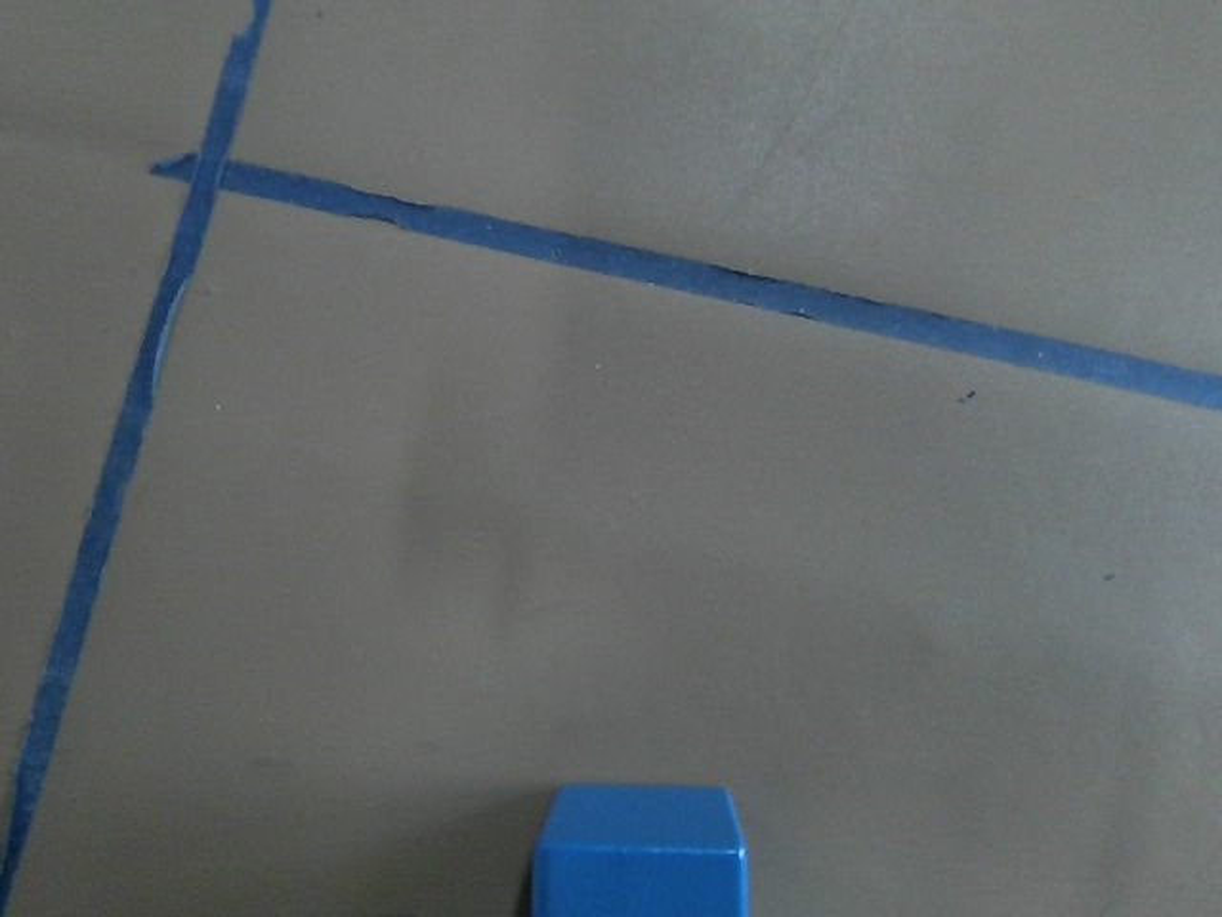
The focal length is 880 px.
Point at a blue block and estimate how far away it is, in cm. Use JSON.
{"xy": [625, 851], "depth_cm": 20.5}
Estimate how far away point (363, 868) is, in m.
0.255
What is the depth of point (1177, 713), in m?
0.249
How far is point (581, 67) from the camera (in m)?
0.271
